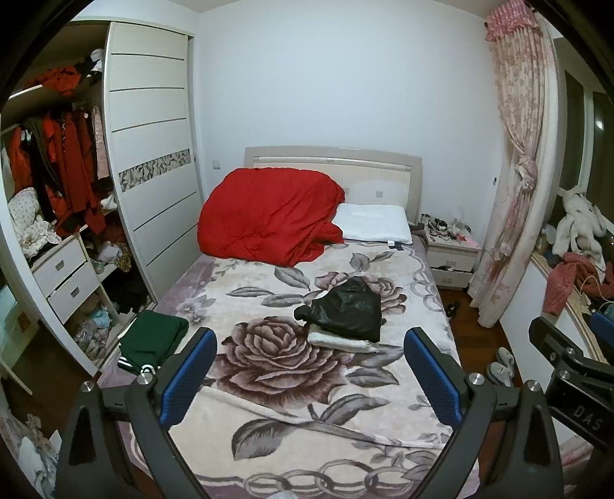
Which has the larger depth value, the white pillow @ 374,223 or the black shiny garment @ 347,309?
the white pillow
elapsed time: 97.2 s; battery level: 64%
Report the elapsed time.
97.2 s
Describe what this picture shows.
A bedroom with a floral-covered bed, a bunched-up red quilt, a few folded items on the bed, an open wardrobe full of clothes and pink curtains, seen past black gripper fingers with blue pads.
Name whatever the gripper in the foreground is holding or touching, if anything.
Nothing
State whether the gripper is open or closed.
Open
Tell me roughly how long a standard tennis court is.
A standard tennis court is about 23.8 metres (78 feet) long.
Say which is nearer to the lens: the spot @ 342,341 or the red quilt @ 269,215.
The closer one is the spot @ 342,341.
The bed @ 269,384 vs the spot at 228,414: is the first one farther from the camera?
yes
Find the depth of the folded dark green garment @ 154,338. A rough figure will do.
I'd estimate 0.8m.
